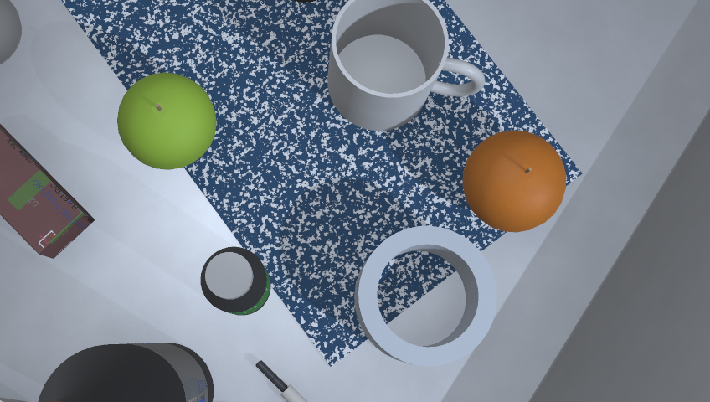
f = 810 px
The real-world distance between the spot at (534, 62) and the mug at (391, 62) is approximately 12 cm.
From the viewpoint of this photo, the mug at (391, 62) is 67 cm away.
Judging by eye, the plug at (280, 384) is 62 cm from the camera.
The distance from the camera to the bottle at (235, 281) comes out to 52 cm.
